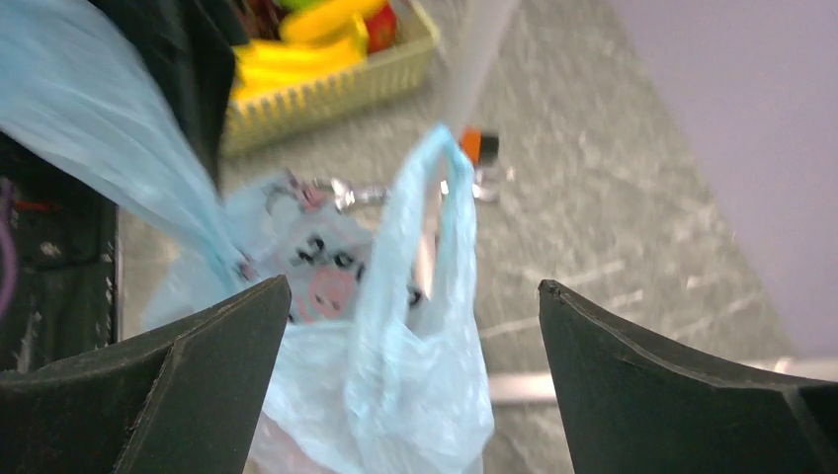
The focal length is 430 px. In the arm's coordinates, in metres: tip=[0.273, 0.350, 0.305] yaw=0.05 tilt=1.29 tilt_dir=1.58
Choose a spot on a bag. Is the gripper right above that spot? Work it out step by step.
Bag: at (377, 407)
Going straight down, the gripper lands at: (394, 332)
Offset right in the picture: about -0.007 m
Offset up in the picture: about -0.036 m
Picture right, in the arm's axes = (cos(yaw), sin(yaw)) = (cos(0.05), sin(0.05)) = (0.999, 0.050)
Picture up, in the arm's axes = (-sin(yaw), cos(yaw)) = (-0.050, 0.999)
Move = offset right * picture right + offset up * picture up = -0.007 * (0.999, 0.050) + (-0.036) * (-0.050, 0.999) = (-0.005, -0.036) m
New position = tip + move = (0.273, 0.350) + (-0.005, -0.036) = (0.268, 0.314) m
Length of the move = sqrt((-0.005)^2 + (-0.036)^2) = 0.036 m
Lined up (within 0.02 m)? 0.036 >= 0.02, so no
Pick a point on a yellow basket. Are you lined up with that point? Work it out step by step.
Yellow basket: at (275, 116)
Going straight down, the gripper lands at: (394, 332)
Offset right in the picture: about -0.129 m
Offset up in the picture: about 0.266 m
Picture right, in the arm's axes = (cos(yaw), sin(yaw)) = (cos(0.05), sin(0.05)) = (0.999, 0.050)
Picture up, in the arm's axes = (-sin(yaw), cos(yaw)) = (-0.050, 0.999)
Move = offset right * picture right + offset up * picture up = -0.129 * (0.999, 0.050) + 0.266 * (-0.050, 0.999) = (-0.142, 0.259) m
New position = tip + move = (0.273, 0.350) + (-0.142, 0.259) = (0.131, 0.609) m
Length of the move = sqrt((-0.142)^2 + 0.259^2) = 0.295 m
Lined up (within 0.02 m)? 0.295 >= 0.02, so no
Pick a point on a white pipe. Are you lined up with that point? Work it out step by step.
White pipe: at (460, 81)
Going straight down, the gripper lands at: (394, 332)
Offset right in the picture: about 0.037 m
Offset up in the picture: about 0.162 m
Picture right, in the arm's axes = (cos(yaw), sin(yaw)) = (cos(0.05), sin(0.05)) = (0.999, 0.050)
Picture up, in the arm's axes = (-sin(yaw), cos(yaw)) = (-0.050, 0.999)
Move = offset right * picture right + offset up * picture up = 0.037 * (0.999, 0.050) + 0.162 * (-0.050, 0.999) = (0.029, 0.164) m
New position = tip + move = (0.273, 0.350) + (0.029, 0.164) = (0.302, 0.514) m
Length of the move = sqrt(0.029^2 + 0.164^2) = 0.167 m
Lined up (within 0.02 m)? 0.167 >= 0.02, so no
